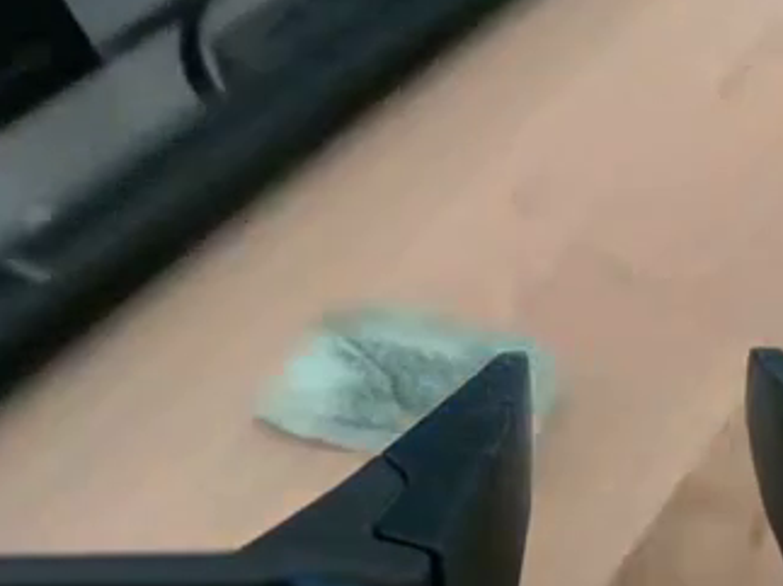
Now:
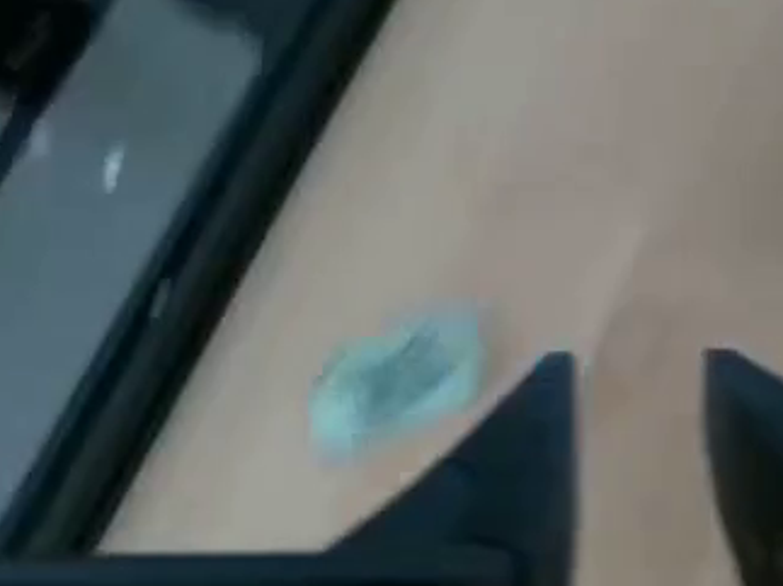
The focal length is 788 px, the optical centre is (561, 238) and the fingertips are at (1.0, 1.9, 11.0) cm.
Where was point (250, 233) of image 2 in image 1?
[198, 224]
